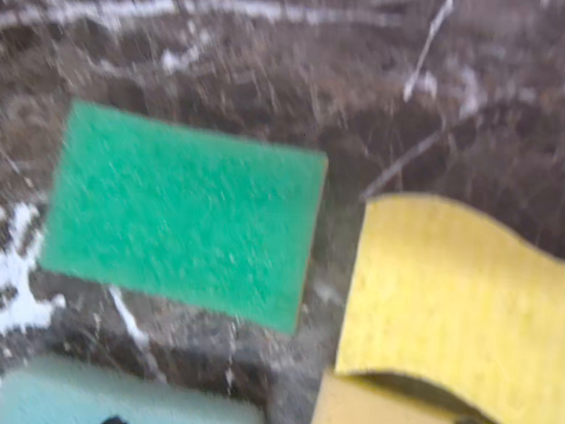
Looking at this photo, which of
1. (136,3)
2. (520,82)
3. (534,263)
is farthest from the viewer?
(136,3)

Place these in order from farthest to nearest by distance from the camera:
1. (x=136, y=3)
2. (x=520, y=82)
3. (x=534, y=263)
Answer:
1. (x=136, y=3)
2. (x=520, y=82)
3. (x=534, y=263)

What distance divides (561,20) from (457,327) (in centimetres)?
13.0

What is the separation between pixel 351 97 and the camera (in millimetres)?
212

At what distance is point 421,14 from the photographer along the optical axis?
0.679 ft

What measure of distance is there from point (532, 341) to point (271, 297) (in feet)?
0.327

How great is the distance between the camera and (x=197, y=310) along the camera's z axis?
22.3 centimetres

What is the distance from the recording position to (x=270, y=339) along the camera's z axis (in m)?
0.219

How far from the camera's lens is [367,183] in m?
0.211

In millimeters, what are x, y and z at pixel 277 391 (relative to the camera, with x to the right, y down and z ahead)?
(-2, 73, 219)

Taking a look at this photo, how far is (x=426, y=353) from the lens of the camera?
187 mm

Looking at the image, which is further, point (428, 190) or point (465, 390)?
point (428, 190)

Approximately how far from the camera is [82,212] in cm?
20.8

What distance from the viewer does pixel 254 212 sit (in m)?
0.198

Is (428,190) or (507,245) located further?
(428,190)

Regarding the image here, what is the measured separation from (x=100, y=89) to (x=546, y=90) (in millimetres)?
203

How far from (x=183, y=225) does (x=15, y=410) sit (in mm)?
100

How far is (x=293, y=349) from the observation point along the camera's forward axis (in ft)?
0.714

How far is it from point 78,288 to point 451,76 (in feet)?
0.638

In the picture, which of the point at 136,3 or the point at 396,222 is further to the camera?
the point at 136,3

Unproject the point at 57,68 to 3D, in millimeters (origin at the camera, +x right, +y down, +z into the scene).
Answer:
(-111, -66, 231)

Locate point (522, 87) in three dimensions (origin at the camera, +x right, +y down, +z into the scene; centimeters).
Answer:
(10.3, -5.1, 20.2)

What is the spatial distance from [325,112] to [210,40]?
0.207 feet
